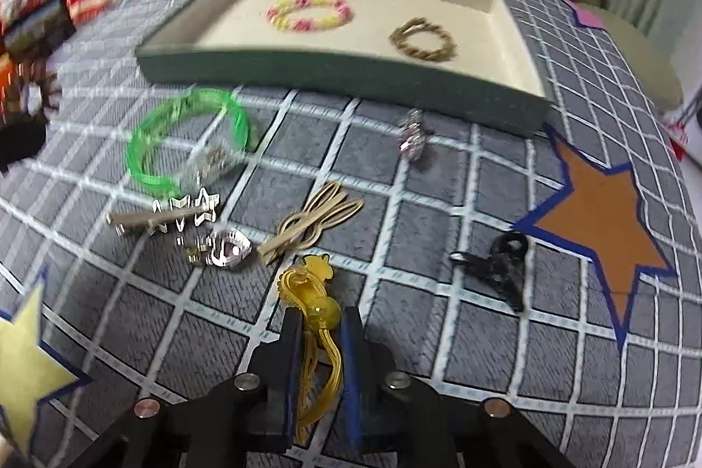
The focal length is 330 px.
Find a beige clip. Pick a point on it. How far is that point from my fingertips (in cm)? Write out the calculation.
Where the fingertips would meet: pixel (321, 327), depth ≈ 12.9 cm
Beige clip: pixel (312, 222), depth ≈ 15.6 cm
Ahead = object depth - fingertip depth = 15.6 - 12.9 = 2.7 cm
Right of the fingertips ≈ -0.4 cm
Down from the fingertips ≈ -4.3 cm
Total distance = √(ahead² + right² + down²) = √(2.7² + (-0.4)² + (-4.3)²) = 5.1 cm
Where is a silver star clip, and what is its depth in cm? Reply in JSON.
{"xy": [168, 214], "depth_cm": 15.6}
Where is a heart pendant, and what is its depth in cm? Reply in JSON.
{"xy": [229, 249], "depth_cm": 15.0}
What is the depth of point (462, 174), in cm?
16.4
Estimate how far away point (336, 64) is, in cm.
17.1
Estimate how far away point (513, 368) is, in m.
0.119
